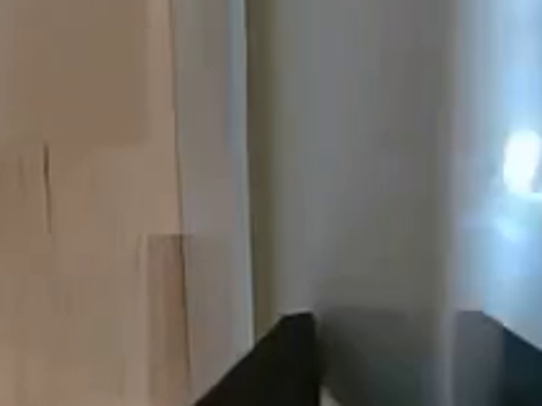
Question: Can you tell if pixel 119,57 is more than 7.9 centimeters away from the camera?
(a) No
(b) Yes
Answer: b

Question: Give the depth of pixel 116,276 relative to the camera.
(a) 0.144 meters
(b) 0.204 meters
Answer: b

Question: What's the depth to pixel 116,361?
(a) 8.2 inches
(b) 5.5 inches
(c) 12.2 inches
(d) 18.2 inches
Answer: a

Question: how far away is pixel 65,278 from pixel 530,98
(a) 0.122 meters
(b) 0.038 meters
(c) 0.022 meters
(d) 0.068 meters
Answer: a

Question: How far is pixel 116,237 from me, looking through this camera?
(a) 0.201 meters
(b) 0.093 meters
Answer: a

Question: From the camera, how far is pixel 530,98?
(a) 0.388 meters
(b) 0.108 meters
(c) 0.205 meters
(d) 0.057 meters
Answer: c

